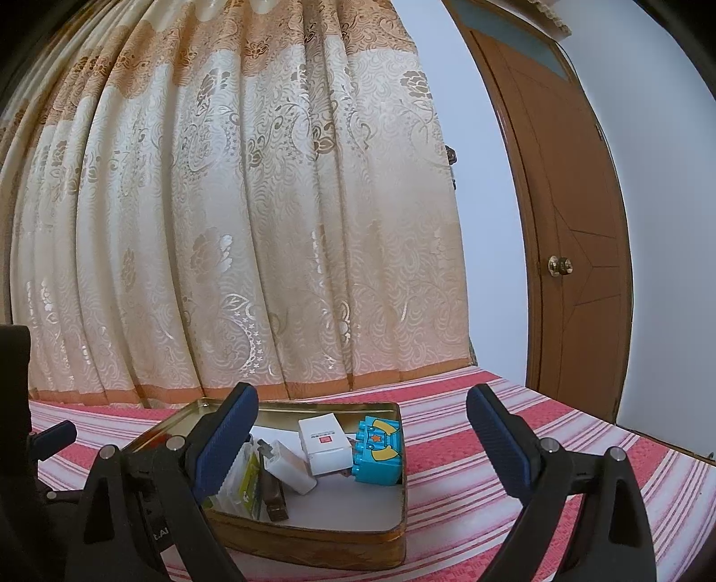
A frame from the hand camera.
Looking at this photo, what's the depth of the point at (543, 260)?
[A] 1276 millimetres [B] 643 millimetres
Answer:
B
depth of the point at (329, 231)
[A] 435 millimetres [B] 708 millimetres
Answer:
A
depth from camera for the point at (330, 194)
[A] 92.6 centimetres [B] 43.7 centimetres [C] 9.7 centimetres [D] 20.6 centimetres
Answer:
B
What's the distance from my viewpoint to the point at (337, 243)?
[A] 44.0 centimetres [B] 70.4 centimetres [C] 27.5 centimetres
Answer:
A
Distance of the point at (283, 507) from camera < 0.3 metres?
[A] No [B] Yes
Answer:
B
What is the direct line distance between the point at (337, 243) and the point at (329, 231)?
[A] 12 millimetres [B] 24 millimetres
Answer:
B
